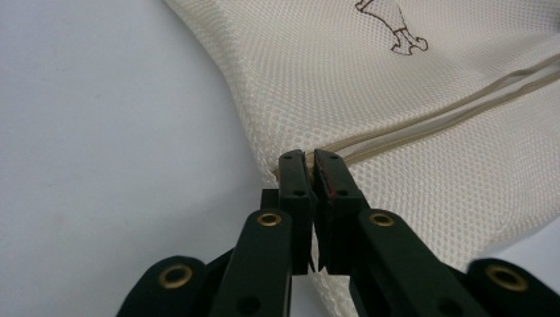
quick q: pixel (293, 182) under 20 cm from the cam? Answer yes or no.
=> Yes.
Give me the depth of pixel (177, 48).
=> Approx. 21.4 cm.
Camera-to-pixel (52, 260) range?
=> Approx. 12.7 cm.
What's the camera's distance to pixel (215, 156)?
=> Approx. 17.1 cm.
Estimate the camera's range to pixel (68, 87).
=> Approx. 17.8 cm.
